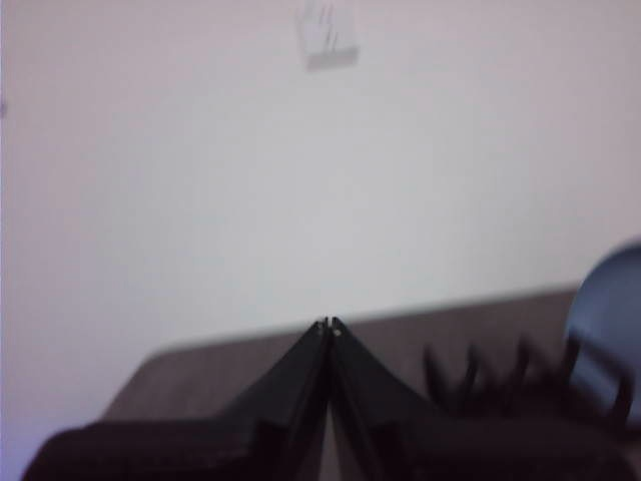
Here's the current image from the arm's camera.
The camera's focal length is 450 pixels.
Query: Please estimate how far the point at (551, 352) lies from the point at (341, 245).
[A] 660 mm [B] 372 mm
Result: [B] 372 mm
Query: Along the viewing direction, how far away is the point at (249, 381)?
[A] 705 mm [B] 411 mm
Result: [A] 705 mm
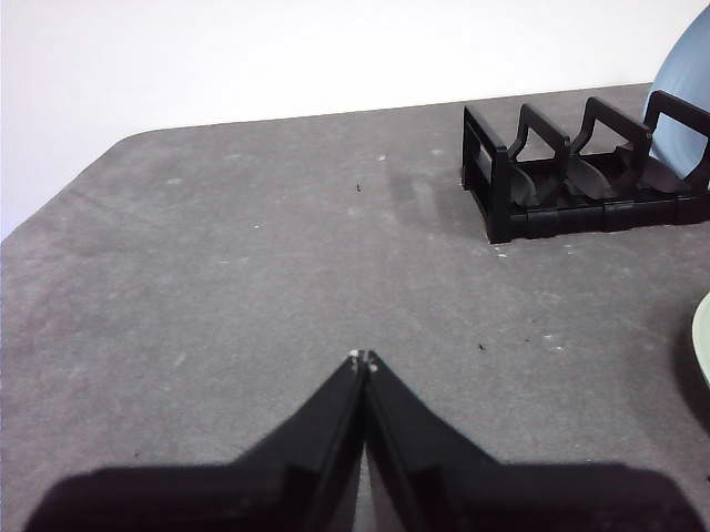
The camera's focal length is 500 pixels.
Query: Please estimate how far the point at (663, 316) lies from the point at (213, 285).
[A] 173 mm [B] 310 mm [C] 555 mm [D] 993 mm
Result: [B] 310 mm
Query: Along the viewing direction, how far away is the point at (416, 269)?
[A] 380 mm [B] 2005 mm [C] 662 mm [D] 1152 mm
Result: [A] 380 mm
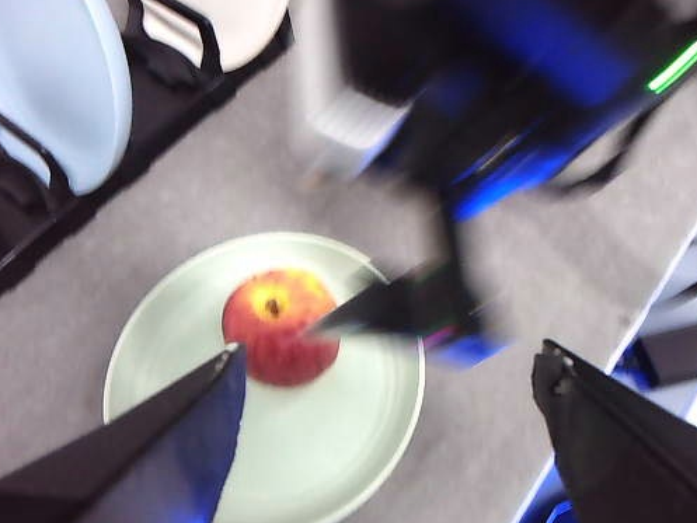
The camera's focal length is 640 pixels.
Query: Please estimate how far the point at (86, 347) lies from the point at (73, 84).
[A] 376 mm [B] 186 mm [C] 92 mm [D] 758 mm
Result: [B] 186 mm
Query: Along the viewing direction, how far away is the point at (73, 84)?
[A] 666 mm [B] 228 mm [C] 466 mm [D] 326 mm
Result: [C] 466 mm
